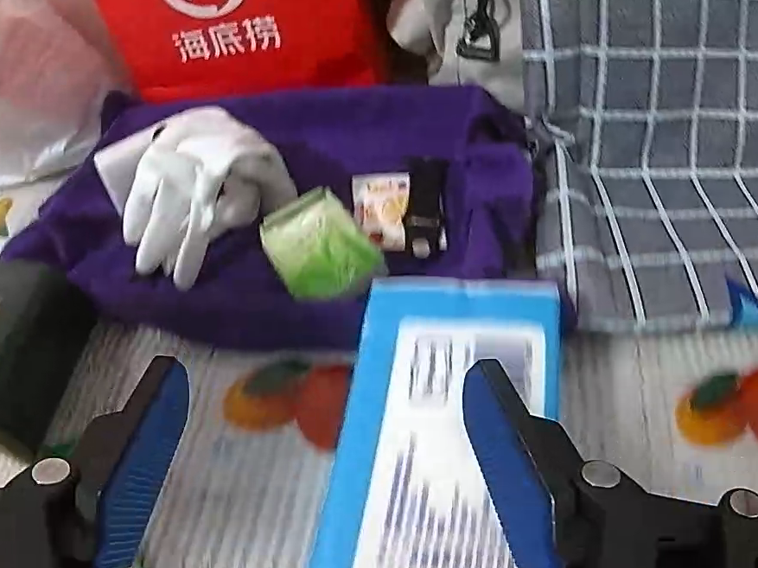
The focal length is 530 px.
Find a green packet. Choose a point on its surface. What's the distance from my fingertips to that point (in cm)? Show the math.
Where the fingertips would meet: at (331, 378), depth ≈ 12.9 cm
Green packet: at (317, 248), depth ≈ 31.0 cm
Forward = object depth - fingertip depth = 31.0 - 12.9 = 18.1 cm
Right of the fingertips ≈ -0.6 cm
Down from the fingertips ≈ -2.6 cm
Straight-line distance = sqrt(forward^2 + right^2 + down^2) = sqrt(18.1^2 + (-0.6)^2 + (-2.6)^2) = 18.3 cm
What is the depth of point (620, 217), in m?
0.289
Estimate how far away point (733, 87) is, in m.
0.277
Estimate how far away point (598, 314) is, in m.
0.244
